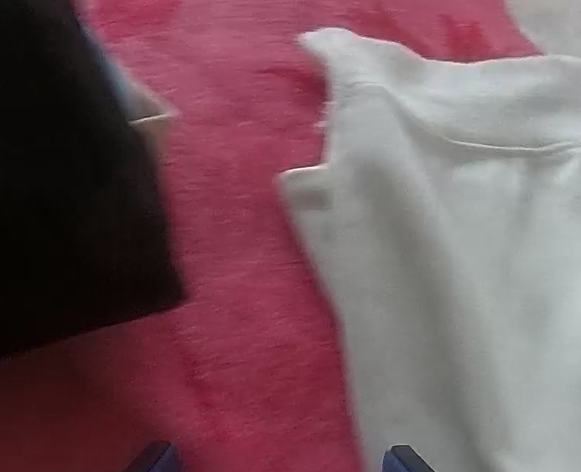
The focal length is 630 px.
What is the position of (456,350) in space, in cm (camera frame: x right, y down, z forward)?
(4.9, 3.3, 18.1)

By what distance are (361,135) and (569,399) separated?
0.112 m

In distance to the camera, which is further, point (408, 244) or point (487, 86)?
point (487, 86)

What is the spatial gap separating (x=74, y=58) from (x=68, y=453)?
0.106 m

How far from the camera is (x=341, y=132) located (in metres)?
0.220

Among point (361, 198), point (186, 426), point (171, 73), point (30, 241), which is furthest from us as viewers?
point (171, 73)

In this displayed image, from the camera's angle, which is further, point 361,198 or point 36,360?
point 361,198

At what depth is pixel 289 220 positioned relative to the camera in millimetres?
220

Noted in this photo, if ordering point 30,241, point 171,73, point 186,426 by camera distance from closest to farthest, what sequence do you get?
point 30,241 → point 186,426 → point 171,73

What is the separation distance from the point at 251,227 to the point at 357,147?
45 mm

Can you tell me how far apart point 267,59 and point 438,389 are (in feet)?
0.551

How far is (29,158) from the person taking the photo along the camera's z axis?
0.458 ft

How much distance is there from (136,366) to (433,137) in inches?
5.53

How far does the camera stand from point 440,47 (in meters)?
0.307

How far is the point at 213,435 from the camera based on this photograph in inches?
6.67

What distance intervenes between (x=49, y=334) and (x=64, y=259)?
20 millimetres

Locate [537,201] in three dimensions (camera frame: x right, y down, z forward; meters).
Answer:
(0.095, -0.015, 0.231)

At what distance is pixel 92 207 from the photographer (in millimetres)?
144

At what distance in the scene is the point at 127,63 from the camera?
0.260 m

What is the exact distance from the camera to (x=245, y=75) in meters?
0.266

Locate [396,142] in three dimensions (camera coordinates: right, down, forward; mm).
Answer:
(36, -33, 216)

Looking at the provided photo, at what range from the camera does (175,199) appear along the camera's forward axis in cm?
21.7

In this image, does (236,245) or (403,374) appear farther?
(236,245)
